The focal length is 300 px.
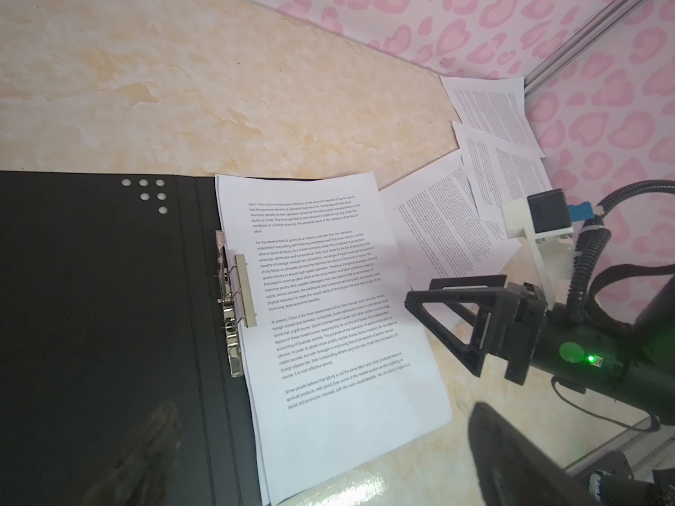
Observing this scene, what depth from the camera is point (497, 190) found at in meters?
0.625

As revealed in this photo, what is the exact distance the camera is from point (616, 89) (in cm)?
68.4

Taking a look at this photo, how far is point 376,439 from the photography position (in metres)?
0.322

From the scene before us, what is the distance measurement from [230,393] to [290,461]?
0.260 feet

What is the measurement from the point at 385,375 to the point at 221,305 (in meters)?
0.197

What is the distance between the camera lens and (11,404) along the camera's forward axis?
0.201 metres

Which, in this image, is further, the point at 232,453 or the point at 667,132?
the point at 667,132

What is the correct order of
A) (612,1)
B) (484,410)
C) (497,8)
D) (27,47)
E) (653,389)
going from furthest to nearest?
(612,1) → (497,8) → (27,47) → (653,389) → (484,410)

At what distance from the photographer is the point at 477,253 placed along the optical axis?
1.706 ft

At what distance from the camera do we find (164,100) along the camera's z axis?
33.9 centimetres

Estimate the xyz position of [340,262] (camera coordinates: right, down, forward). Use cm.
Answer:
(0.2, 1.0, 37.5)

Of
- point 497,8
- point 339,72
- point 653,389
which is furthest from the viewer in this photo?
point 497,8

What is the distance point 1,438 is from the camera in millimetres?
194

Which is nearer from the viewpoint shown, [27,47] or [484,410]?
[484,410]

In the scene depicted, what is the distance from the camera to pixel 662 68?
626 millimetres

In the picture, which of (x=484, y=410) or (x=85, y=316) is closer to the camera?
(x=484, y=410)

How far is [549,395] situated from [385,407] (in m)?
0.308

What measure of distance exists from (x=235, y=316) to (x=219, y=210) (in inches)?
4.25

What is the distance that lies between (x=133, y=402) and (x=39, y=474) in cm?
6.3

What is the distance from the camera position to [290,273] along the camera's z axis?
0.337 m

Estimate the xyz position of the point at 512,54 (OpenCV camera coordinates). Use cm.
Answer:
(41.2, -44.0, 72.9)

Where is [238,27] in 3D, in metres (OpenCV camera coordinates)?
(-0.149, -0.316, 0.438)

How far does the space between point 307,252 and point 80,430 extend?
24.2 cm
